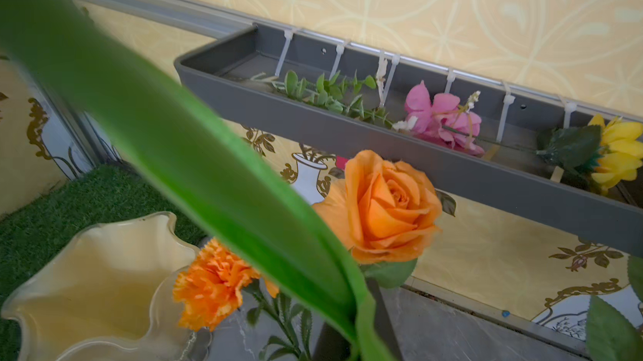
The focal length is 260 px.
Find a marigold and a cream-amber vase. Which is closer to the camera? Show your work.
Marigold: pixel (210, 284), depth ≈ 15.2 cm
Cream-amber vase: pixel (95, 310), depth ≈ 27.1 cm
Compare the depths: 15.2 < 27.1
Closer: marigold
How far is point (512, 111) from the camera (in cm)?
27.0
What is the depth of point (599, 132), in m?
0.200
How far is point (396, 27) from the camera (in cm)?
29.6
